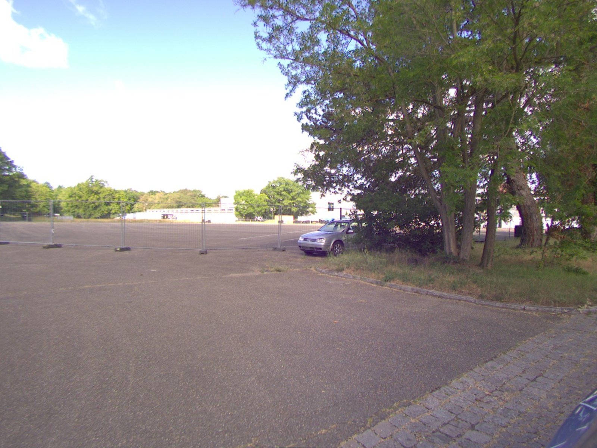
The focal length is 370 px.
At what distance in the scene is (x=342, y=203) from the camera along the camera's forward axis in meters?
19.5

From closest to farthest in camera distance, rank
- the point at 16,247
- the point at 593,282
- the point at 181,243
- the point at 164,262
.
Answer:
the point at 593,282 → the point at 164,262 → the point at 16,247 → the point at 181,243

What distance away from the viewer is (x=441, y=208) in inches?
414

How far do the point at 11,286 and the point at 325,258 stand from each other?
8.60 metres

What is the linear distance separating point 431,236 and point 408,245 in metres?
0.78

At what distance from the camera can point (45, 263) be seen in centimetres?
1098

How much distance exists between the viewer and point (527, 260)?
13.0 meters

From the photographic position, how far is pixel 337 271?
1008 cm

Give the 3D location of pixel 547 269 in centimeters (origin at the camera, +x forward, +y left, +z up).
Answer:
(966, -642, -114)

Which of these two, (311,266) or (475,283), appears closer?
(475,283)

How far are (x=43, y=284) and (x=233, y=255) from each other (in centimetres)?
689

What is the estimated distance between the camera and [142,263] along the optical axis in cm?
1137

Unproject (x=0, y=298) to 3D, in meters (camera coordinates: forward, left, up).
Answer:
(6.45, 5.23, -1.26)

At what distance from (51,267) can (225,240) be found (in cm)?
1172

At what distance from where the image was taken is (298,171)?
1224 centimetres

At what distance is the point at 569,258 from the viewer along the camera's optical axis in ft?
34.9

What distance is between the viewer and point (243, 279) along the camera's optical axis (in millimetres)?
8980

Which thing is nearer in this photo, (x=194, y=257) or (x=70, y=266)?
(x=70, y=266)

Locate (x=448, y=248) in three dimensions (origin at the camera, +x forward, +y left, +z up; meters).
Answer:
(10.46, -4.22, -0.67)

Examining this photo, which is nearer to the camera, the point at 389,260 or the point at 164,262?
the point at 389,260

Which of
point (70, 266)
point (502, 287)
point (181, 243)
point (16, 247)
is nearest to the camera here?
point (502, 287)

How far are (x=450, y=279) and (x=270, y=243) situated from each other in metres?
13.0

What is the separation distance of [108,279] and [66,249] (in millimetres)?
8364
